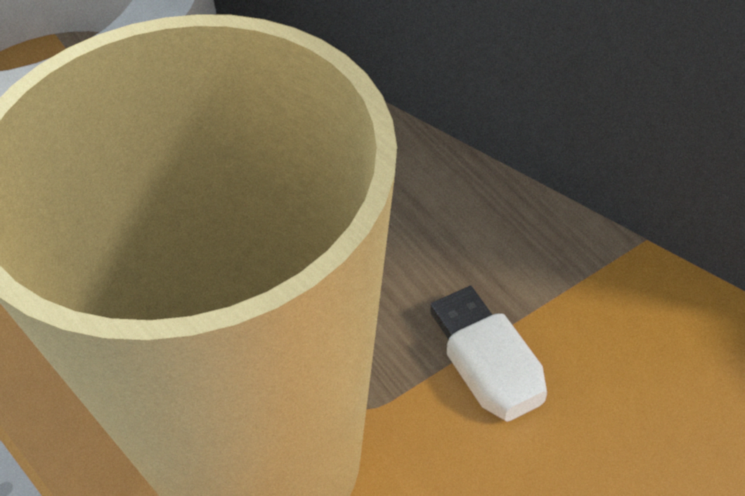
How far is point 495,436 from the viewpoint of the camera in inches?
8.82

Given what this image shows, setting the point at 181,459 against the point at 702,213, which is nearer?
the point at 181,459

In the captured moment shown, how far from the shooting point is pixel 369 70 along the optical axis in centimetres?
29.1

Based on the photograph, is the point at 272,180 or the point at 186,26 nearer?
the point at 186,26

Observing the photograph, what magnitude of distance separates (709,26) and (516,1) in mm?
49

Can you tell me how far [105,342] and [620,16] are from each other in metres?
0.144

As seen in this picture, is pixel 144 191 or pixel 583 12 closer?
pixel 144 191

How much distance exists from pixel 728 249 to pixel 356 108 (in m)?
0.130

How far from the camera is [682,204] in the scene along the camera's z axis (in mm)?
242

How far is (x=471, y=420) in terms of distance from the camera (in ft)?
0.745

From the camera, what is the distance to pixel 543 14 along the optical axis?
0.230 meters

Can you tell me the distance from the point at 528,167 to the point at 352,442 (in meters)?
0.113

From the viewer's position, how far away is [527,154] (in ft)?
0.879

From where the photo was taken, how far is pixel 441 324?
237 millimetres

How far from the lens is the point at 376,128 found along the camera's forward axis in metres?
0.145

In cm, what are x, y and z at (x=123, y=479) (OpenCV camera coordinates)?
(-5.8, 5.3, 22.1)

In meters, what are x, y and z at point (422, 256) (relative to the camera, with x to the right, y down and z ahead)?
(0.013, 0.002, 0.257)
